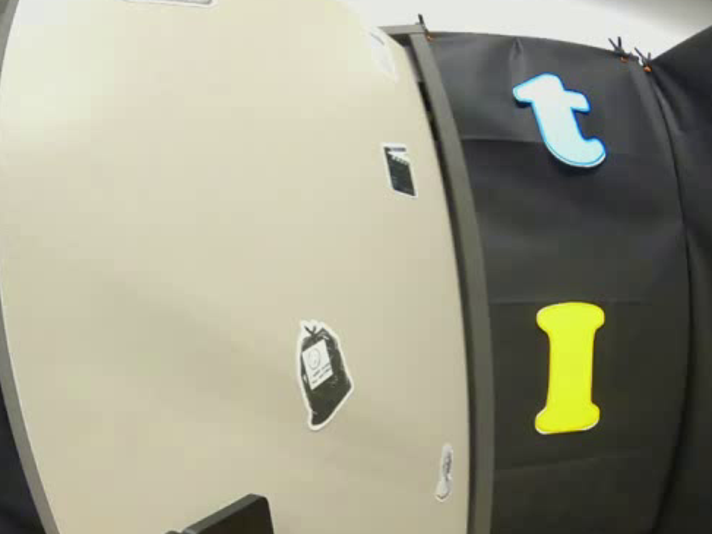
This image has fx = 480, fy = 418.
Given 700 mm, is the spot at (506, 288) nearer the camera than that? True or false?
False

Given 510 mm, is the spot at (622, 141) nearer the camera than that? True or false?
False

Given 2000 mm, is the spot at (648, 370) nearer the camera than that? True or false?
True

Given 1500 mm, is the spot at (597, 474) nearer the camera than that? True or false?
True

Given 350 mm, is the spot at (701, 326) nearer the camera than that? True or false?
False

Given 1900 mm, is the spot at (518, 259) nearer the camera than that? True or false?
True

